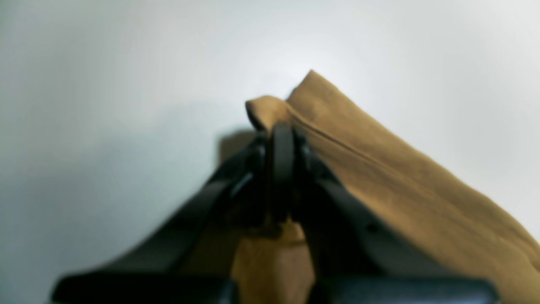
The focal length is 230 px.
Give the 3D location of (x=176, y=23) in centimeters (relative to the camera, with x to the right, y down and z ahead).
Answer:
(-5.9, -7.9, 13.7)

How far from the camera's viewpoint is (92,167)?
113 mm

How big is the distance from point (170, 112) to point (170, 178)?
37 mm

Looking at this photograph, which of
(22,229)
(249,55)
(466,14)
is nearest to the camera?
(22,229)

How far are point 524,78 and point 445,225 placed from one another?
0.549 feet

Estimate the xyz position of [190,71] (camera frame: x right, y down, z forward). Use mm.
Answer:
(-49, -49, 134)

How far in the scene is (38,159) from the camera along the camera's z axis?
10.8cm

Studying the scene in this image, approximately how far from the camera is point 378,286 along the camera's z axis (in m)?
0.040

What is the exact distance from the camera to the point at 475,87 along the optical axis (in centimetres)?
18.8

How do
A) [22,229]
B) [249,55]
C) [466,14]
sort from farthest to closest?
[466,14], [249,55], [22,229]

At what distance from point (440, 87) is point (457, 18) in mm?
78

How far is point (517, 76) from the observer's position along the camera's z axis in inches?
7.98

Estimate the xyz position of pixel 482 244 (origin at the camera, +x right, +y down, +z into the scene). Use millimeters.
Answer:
(150, 65, 163)

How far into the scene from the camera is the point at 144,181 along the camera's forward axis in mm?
116

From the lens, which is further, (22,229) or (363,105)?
(363,105)

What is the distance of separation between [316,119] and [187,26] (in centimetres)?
9.7

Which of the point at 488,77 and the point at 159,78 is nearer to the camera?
the point at 159,78

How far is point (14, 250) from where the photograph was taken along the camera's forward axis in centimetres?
9.9

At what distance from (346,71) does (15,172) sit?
0.194m

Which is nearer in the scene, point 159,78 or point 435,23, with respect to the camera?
point 159,78

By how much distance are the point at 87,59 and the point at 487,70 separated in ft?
0.972

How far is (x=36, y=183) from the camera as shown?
10.6 cm

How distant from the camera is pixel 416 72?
0.177m
